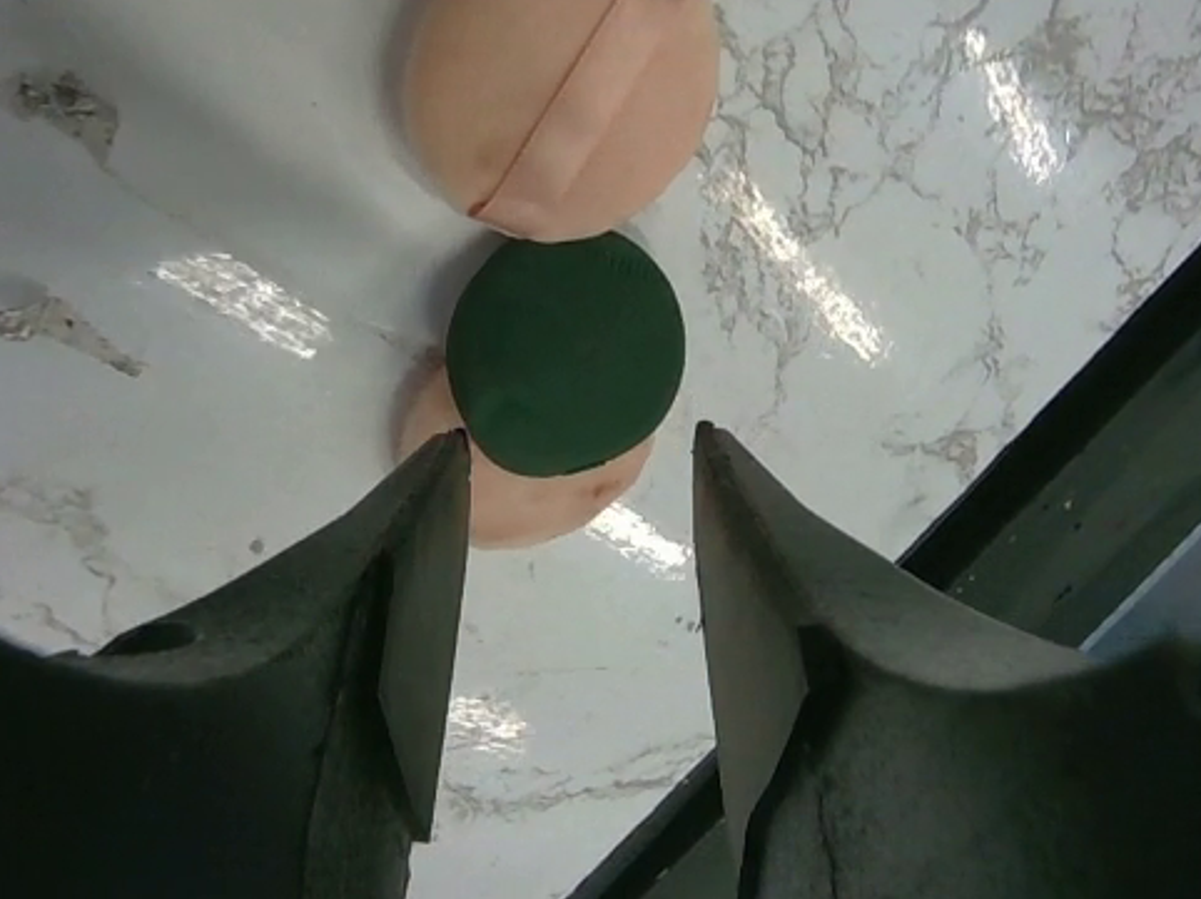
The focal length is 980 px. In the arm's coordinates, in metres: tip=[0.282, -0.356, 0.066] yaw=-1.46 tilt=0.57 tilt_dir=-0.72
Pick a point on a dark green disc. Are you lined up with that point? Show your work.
Dark green disc: pixel (569, 349)
Where the gripper would land: (484, 326)
Gap right in the picture ≈ 0.015 m
Gap up in the picture ≈ -0.008 m
Picture right, in the arm's axes = (cos(yaw), sin(yaw)) = (cos(-1.46), sin(-1.46)) = (0.111, -0.994)
Picture up, in the arm's axes = (-sin(yaw), cos(yaw)) = (0.994, 0.111)
Move = gap right × picture right + gap up × picture up = 0.015 × (0.111, -0.994) + (-0.008) × (0.994, 0.111) = (-0.006, -0.016) m
New position = tip + move = (0.282, -0.356) + (-0.006, -0.016) = (0.276, -0.372) m
Distance to move = √((-0.006)² + (-0.016)²) = 0.017 m
Lined up (within 0.02 m)? 0.017 < 0.02, so yes
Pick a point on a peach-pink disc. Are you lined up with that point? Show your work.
Peach-pink disc: pixel (502, 491)
Where the gripper would land: (484, 326)
Gap right in the picture ≈ 0.002 m
Gap up in the picture ≈ -0.039 m
Picture right, in the arm's axes = (cos(yaw), sin(yaw)) = (cos(-1.46), sin(-1.46)) = (0.111, -0.994)
Picture up, in the arm's axes = (-sin(yaw), cos(yaw)) = (0.994, 0.111)
Move = gap right × picture right + gap up × picture up = 0.002 × (0.111, -0.994) + (-0.039) × (0.994, 0.111) = (-0.039, -0.006) m
New position = tip + move = (0.282, -0.356) + (-0.039, -0.006) = (0.243, -0.362) m
Distance to move = √((-0.039)² + (-0.006)²) = 0.039 m
Lined up (within 0.02 m)? 0.039 ≥ 0.02, so no
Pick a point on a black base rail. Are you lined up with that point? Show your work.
Black base rail: pixel (1174, 397)
Where the gripper would land: (484, 326)
Gap right in the picture ≈ 0.263 m
Gap up in the picture ≈ -0.104 m
Picture right, in the arm's axes = (cos(yaw), sin(yaw)) = (cos(-1.46), sin(-1.46)) = (0.111, -0.994)
Picture up, in the arm's axes = (-sin(yaw), cos(yaw)) = (0.994, 0.111)
Move = gap right × picture right + gap up × picture up = 0.263 × (0.111, -0.994) + (-0.104) × (0.994, 0.111) = (-0.074, -0.273) m
New position = tip + move = (0.282, -0.356) + (-0.074, -0.273) = (0.208, -0.629) m
Distance to move = √((-0.074)² + (-0.273)²) = 0.283 m
Lined up (within 0.02 m)? 0.283 ≥ 0.02, so no
